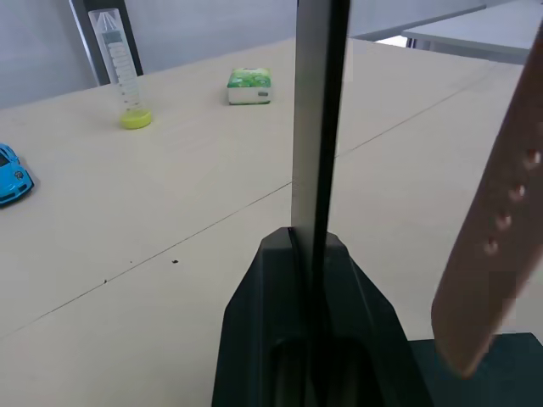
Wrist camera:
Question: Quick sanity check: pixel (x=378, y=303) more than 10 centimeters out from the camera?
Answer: nope

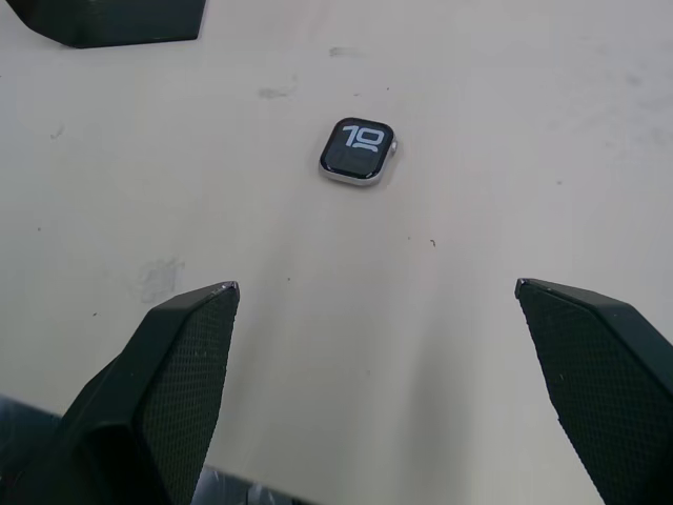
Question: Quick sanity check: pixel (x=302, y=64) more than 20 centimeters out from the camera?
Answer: yep

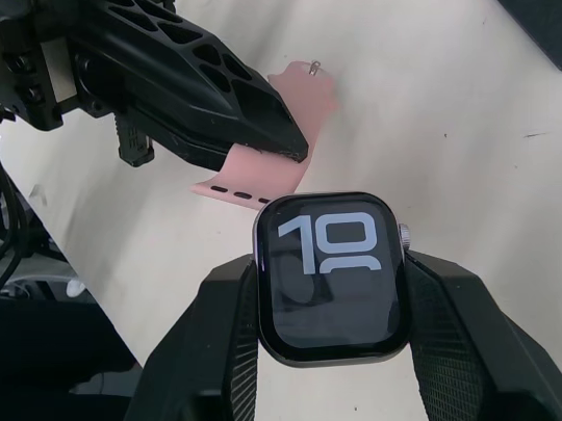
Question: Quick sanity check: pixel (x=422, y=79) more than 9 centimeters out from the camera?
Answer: yep

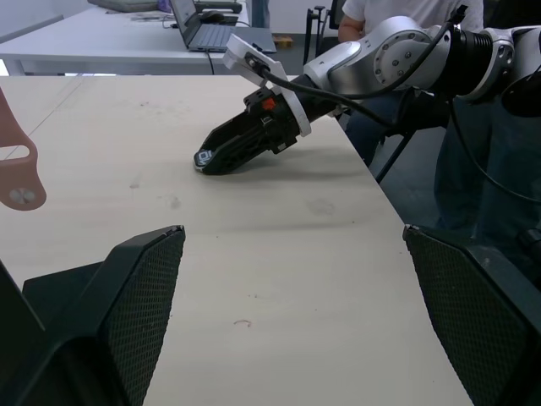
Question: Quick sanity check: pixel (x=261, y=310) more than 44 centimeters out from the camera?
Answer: nope

